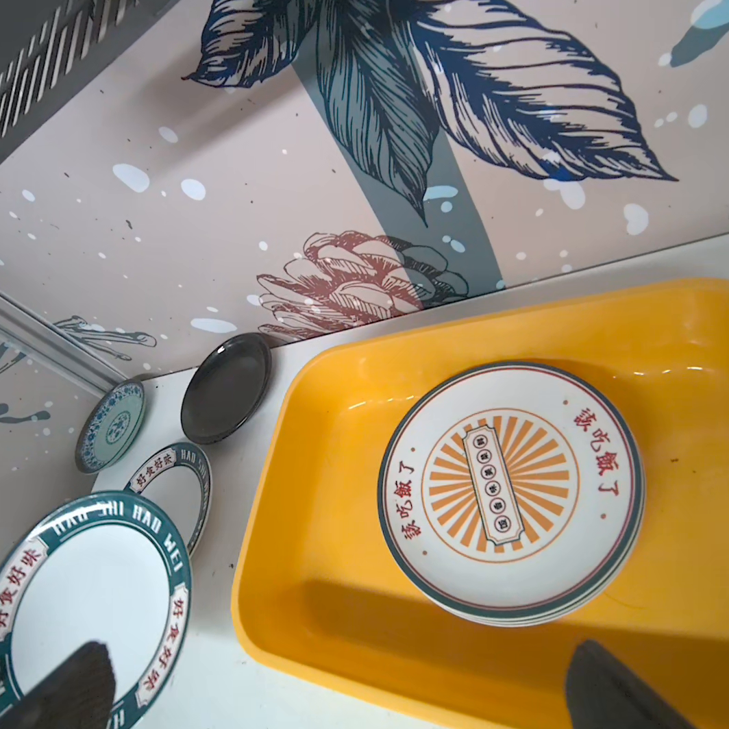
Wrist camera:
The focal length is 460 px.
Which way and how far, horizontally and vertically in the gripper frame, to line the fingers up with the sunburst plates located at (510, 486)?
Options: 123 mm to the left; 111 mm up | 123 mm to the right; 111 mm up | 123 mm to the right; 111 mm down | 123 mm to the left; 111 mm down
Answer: 123 mm to the right; 111 mm down
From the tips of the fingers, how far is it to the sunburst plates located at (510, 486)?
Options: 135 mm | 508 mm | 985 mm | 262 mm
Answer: 262 mm
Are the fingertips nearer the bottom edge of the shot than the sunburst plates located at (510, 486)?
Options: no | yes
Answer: yes
